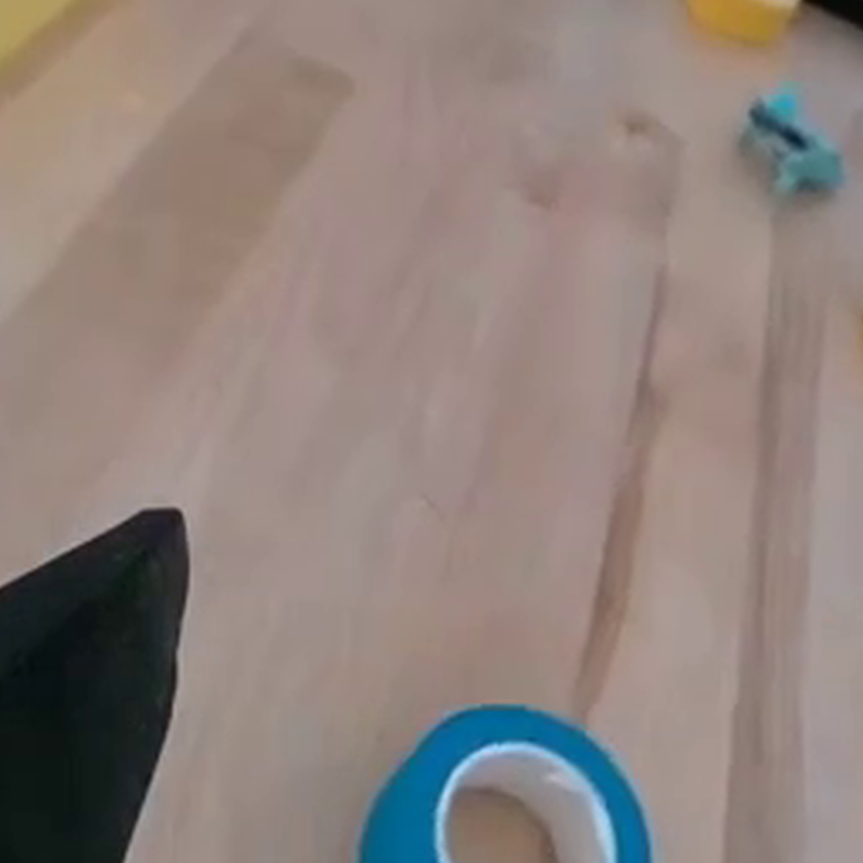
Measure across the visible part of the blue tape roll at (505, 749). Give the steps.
Real size ≈ 6.2 cm
Edge pixels: (367, 827), (644, 827)
Size in pixels = 644 − 367 = 277 px
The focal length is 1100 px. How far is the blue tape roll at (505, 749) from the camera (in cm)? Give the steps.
Depth = focal length × real size ÷ size in pixels = 1100 × 6.2 ÷ 277 = 24.6 cm
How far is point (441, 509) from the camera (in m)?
0.32
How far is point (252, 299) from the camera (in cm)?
34.4
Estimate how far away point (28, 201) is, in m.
0.34
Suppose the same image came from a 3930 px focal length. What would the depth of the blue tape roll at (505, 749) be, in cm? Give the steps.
Depth = focal length × real size ÷ size in pixels = 3930 × 6.2 ÷ 277 = 88.0 cm
